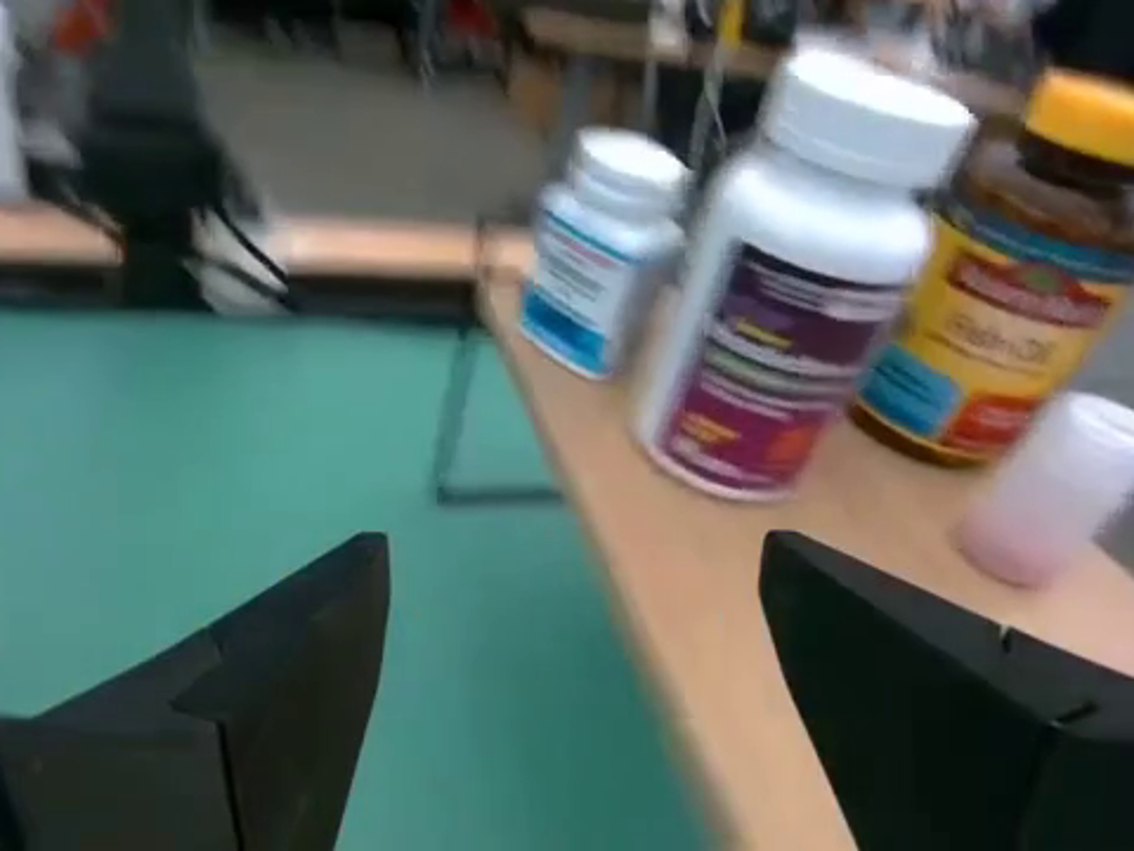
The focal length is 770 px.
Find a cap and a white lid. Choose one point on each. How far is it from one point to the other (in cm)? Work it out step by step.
Cap: pixel (1118, 121), depth ≈ 23.5 cm
White lid: pixel (865, 121), depth ≈ 19.3 cm
Offset across the image ≈ 10.0 cm
Depth offset = 23.5 − 19.3 = 4.2 cm
Total distance = √(offset across the image² + depth offset²) = √(10.0² + 4.2²) = 10.8 cm
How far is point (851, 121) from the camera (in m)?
0.194
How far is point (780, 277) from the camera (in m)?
0.213
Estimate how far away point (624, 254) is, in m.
0.273
